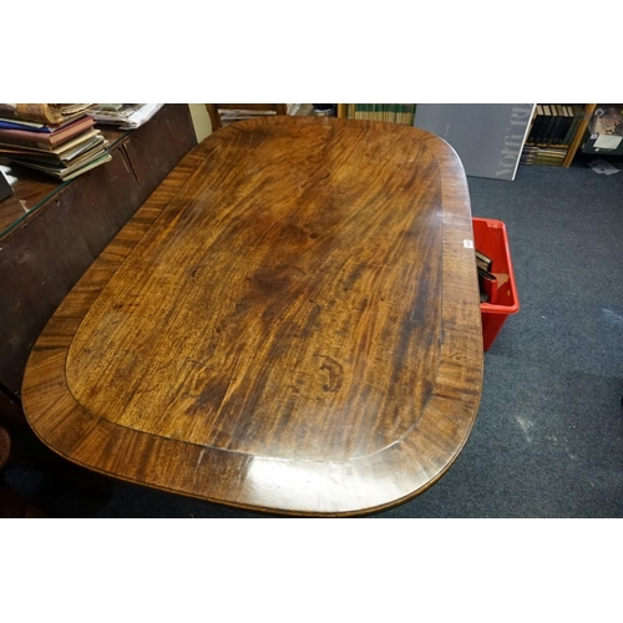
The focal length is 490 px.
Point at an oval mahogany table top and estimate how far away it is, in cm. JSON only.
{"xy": [277, 323], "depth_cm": 116.6}
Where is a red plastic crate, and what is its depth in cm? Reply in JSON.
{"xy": [505, 277], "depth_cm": 197.4}
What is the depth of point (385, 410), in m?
1.02
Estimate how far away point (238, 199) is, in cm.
149.7
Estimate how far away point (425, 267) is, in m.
1.27
